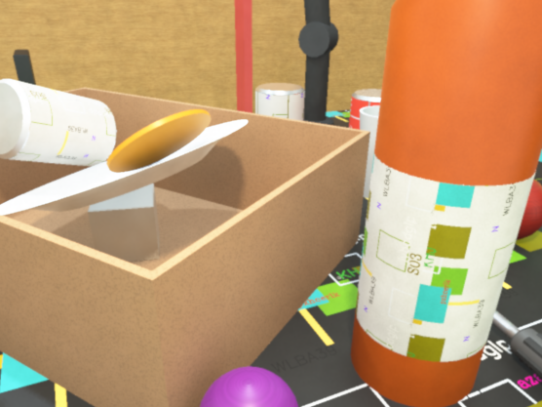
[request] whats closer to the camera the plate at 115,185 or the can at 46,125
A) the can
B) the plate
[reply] B
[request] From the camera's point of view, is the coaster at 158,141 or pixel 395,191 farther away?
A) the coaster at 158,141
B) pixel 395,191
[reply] A
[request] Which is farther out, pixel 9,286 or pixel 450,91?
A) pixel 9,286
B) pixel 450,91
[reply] A
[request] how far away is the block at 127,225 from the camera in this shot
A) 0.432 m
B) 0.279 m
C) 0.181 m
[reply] A
